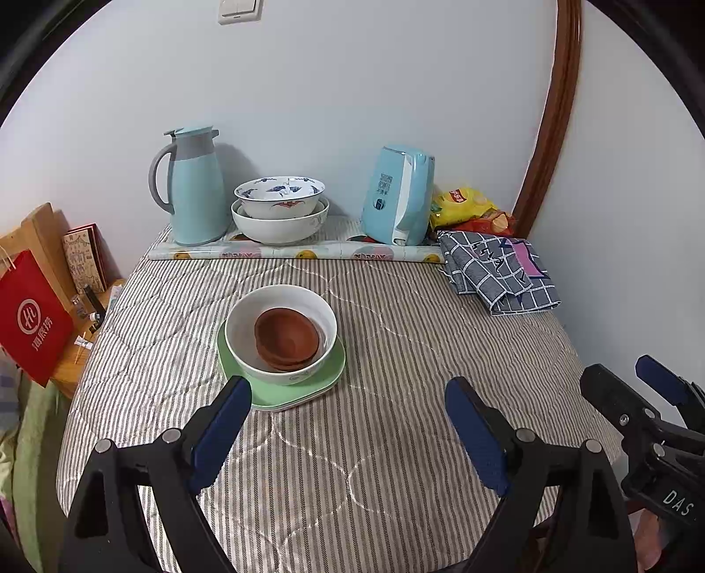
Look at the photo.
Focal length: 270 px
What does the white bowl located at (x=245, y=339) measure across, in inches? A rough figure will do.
5
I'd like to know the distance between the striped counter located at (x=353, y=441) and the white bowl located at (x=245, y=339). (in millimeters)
166
